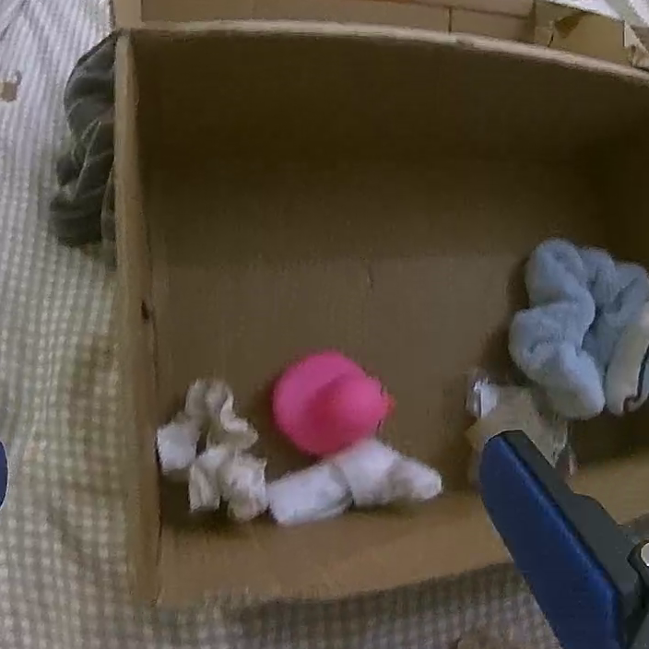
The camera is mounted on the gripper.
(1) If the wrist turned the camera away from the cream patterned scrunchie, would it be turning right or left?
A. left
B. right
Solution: B
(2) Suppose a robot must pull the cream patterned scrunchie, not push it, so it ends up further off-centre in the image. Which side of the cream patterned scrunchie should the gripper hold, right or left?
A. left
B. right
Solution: A
